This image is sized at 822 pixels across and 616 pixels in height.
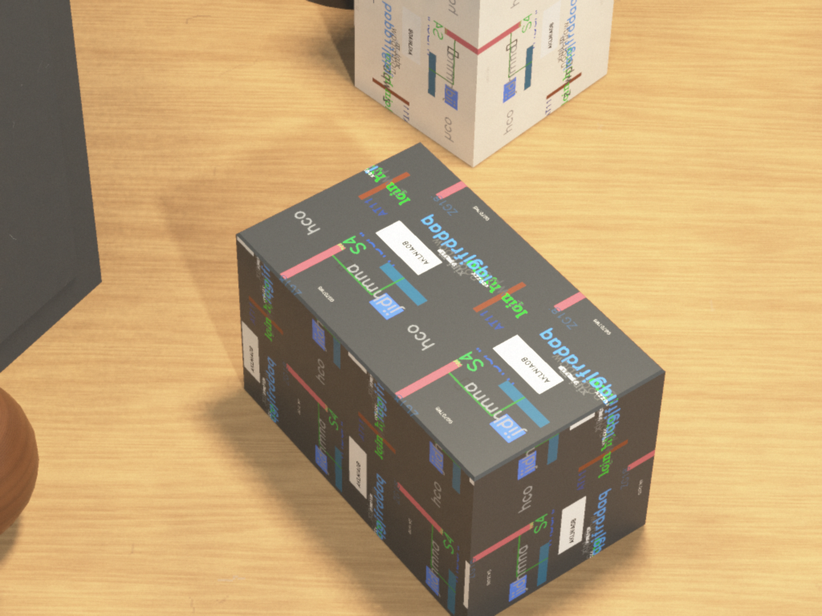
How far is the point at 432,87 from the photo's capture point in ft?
2.85

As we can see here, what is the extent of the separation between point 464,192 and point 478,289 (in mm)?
41

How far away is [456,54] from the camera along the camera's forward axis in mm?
848

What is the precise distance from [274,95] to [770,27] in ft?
0.62

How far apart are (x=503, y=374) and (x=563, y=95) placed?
0.685ft

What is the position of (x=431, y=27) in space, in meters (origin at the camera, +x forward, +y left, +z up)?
(0.851, -0.007, 0.096)

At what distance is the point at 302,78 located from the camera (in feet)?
2.99

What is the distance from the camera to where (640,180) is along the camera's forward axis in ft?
2.87

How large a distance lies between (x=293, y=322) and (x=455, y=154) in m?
0.16

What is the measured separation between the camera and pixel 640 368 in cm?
71.7

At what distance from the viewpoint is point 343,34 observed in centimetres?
92.7

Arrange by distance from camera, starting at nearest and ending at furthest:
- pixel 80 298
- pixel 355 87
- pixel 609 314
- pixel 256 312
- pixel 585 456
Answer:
pixel 80 298, pixel 585 456, pixel 256 312, pixel 609 314, pixel 355 87

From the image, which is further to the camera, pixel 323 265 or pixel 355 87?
pixel 355 87

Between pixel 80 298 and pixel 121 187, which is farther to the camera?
pixel 121 187

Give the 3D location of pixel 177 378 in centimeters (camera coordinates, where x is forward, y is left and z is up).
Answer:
(81.0, 7.6, -2.3)

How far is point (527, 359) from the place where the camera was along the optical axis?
71.9 cm

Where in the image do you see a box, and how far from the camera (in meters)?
[447,381], 0.713 meters

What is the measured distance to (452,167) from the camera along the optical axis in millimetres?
879
